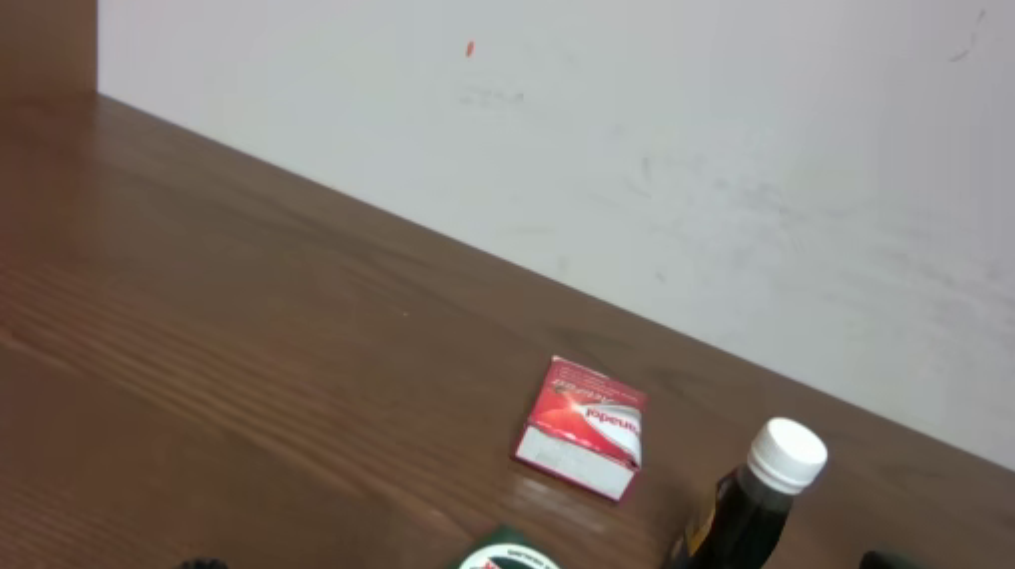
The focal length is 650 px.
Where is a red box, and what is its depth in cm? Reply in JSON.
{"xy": [578, 440], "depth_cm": 36.6}
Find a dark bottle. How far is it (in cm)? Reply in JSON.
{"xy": [720, 550], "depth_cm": 29.9}
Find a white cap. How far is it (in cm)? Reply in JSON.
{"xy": [788, 450], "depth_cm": 27.6}
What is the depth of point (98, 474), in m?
0.282
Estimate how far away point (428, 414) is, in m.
0.394
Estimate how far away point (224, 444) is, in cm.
32.0
